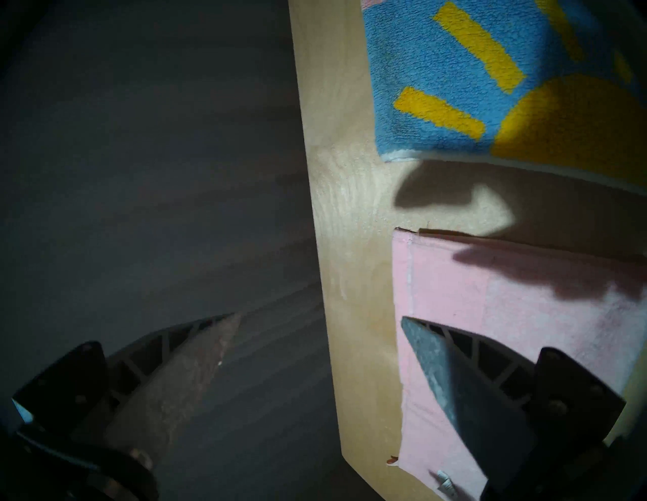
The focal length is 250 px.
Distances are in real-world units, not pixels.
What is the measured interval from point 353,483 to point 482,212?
2.31 m

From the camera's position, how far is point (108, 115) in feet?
1.62

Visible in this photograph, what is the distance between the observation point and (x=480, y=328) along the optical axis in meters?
0.16

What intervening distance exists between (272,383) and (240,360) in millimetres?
234

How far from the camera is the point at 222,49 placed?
604 mm

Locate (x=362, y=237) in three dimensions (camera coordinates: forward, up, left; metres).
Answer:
(0.239, 0.011, -0.042)

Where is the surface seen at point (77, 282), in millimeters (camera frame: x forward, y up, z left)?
(556, -93, 657)

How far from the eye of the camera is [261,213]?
84.1 centimetres

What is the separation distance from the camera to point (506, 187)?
0.419ft

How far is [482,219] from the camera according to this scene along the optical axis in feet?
0.48

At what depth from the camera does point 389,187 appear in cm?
19.5

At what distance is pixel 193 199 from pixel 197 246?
14.6 centimetres

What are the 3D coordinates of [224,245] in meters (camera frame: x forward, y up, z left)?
(0.790, 0.011, 0.311)

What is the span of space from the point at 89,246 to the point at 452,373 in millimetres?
812

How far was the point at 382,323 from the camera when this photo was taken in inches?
10.10

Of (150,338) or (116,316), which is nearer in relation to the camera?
(150,338)

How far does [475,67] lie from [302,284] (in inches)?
38.13

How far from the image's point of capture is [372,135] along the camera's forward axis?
192mm

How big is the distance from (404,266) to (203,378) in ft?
0.54

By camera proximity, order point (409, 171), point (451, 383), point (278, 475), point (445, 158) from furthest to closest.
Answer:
1. point (278, 475)
2. point (409, 171)
3. point (445, 158)
4. point (451, 383)

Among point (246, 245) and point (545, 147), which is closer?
point (545, 147)

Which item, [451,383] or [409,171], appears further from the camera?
[409,171]

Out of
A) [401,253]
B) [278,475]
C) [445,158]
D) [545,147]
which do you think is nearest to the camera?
[545,147]
